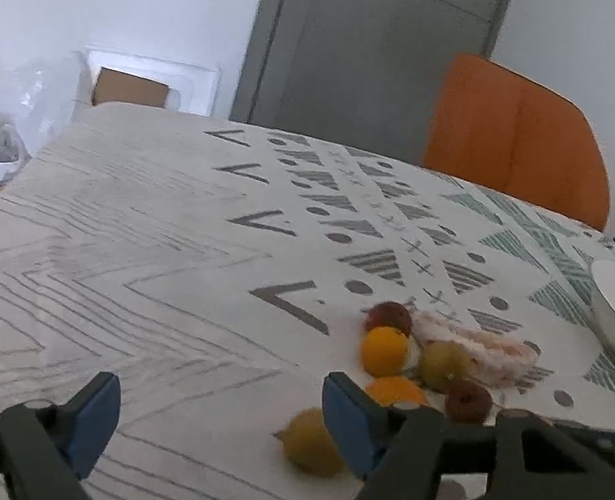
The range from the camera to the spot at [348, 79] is 1.73 metres.
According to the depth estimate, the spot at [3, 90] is 1.39 metres from the camera.
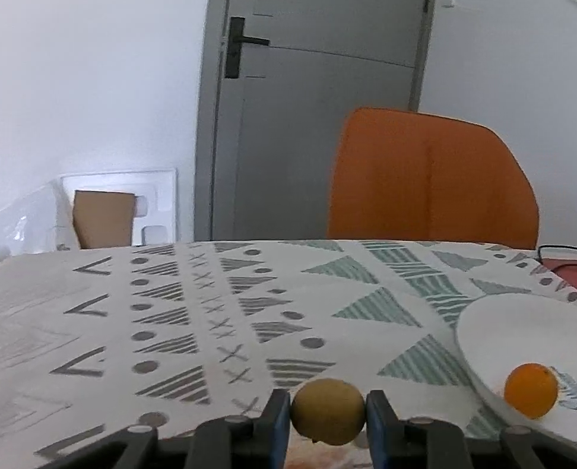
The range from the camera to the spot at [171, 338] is 0.33 metres.
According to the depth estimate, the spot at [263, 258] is 0.49 metres from the camera.
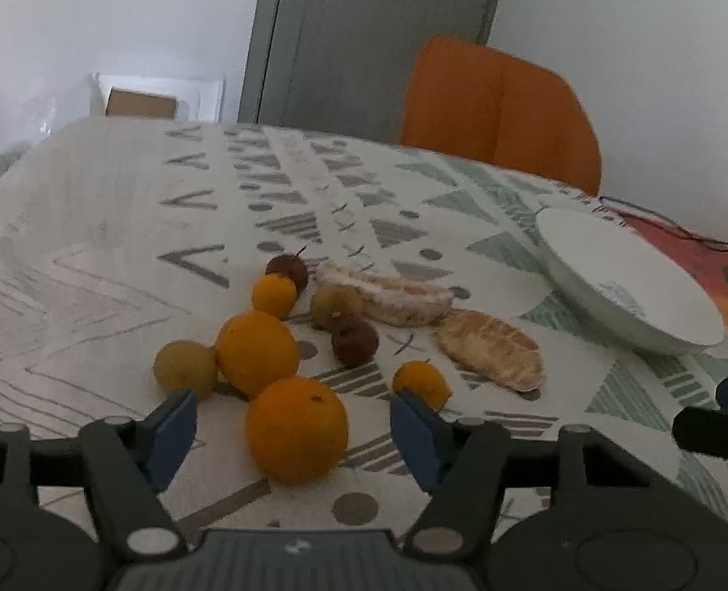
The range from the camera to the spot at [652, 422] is 0.28 metres.
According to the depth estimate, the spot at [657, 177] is 1.04 metres from the camera.
